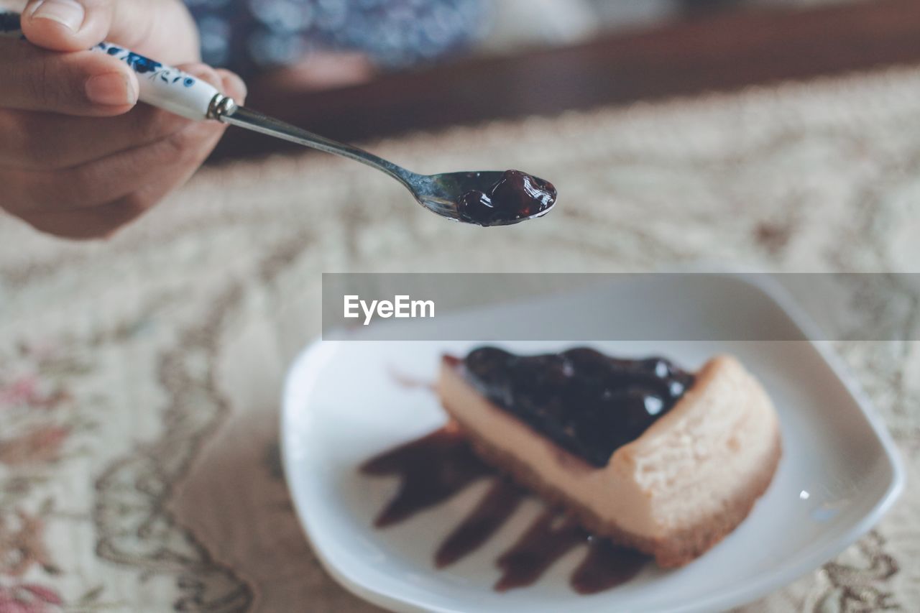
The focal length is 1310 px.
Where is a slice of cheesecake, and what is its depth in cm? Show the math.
Position in the image: (623, 441)
Edges: (438, 391), (769, 479)
Size in the image = √((769 − 438)² + (479 − 391)²) = 342 px
True size ≈ 10.0 cm
Distance from the camera = focal length × true size ÷ size in the image = 1310 × 10.0 ÷ 342 = 38.3 cm
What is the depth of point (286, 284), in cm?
50.7
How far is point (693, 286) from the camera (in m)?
0.454
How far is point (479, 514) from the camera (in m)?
0.388
